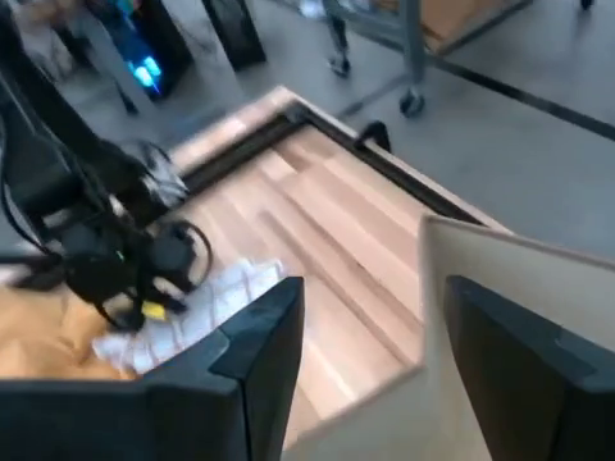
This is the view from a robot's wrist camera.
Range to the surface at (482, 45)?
209.5cm
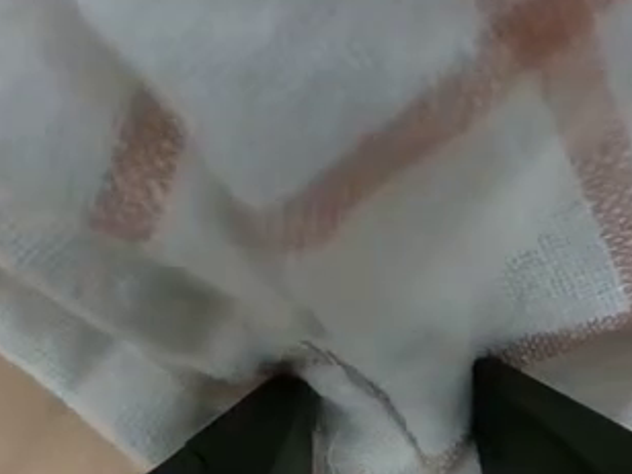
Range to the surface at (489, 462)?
9.4cm
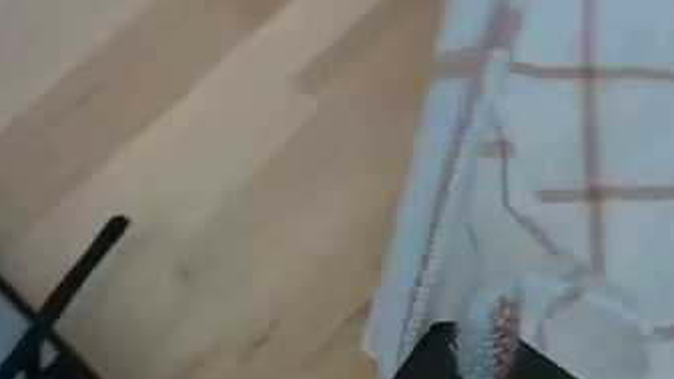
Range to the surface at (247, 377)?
30.2cm
